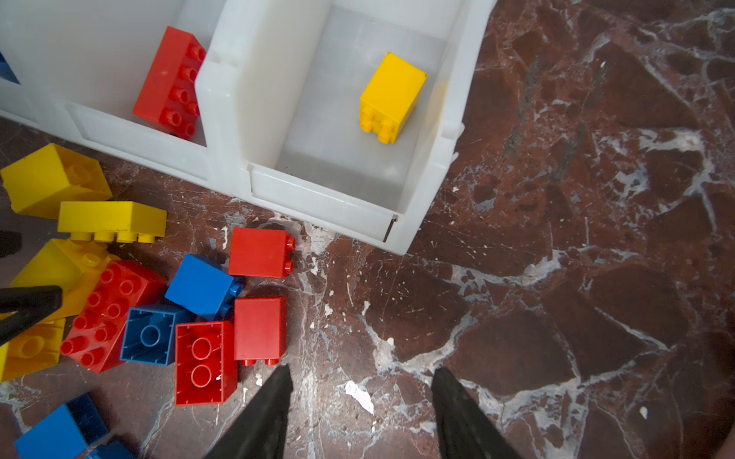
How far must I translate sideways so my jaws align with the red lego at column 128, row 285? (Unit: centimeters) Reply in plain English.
15.7 centimetres left, more or less.
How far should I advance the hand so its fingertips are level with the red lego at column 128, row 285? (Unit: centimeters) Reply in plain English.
8.4 centimetres in the pointing direction.
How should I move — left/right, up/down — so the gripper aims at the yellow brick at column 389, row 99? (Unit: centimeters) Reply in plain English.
It needs 2.3 centimetres right and 8.3 centimetres up.
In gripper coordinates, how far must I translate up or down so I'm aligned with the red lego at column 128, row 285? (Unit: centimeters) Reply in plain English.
In the gripper's own frame, the vertical correction needed to align with the red lego at column 128, row 285 is 2.5 centimetres down.
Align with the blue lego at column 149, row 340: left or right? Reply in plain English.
From what I can see, left.
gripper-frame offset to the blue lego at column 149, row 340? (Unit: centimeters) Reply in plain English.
The gripper should go 13.9 centimetres left, 5.3 centimetres down and 6.5 centimetres forward.
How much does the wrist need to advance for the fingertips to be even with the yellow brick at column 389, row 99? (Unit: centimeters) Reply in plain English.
13.0 centimetres from the fingertips.
